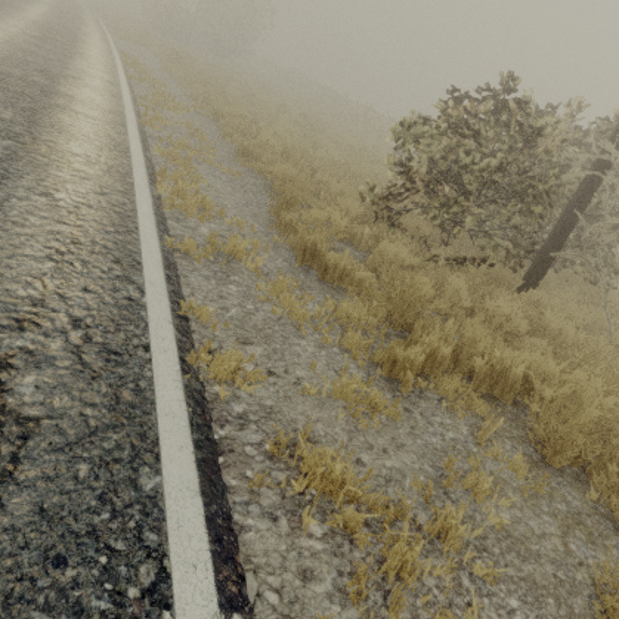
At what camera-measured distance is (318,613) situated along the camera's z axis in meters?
2.07

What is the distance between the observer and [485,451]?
3.66 metres

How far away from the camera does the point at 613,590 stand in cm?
286

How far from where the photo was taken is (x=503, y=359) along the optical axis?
4.40 metres

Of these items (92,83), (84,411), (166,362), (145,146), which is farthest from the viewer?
(92,83)

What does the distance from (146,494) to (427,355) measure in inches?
108

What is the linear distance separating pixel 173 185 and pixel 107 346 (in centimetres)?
404

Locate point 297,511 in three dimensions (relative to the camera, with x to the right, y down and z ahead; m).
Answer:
(-0.04, 1.05, 2.62)

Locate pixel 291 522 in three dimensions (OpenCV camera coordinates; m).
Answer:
(-0.07, 1.07, 2.55)

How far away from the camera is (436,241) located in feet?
28.2

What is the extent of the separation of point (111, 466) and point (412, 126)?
661 centimetres

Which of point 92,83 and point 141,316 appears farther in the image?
point 92,83

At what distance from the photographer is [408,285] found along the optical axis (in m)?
4.82

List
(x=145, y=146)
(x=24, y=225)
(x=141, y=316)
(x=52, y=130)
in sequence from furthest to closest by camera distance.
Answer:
(x=145, y=146) > (x=52, y=130) > (x=24, y=225) > (x=141, y=316)

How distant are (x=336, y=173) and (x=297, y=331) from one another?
6.55m

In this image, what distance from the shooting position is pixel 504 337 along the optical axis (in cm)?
570

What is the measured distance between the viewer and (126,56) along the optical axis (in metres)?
17.1

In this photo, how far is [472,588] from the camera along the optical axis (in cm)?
257

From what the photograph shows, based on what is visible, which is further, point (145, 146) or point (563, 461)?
point (145, 146)

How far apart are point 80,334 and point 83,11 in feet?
111

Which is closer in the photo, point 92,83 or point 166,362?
point 166,362

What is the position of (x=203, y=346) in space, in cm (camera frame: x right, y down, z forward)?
(-75, 25, 356)

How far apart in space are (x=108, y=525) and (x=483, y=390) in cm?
343
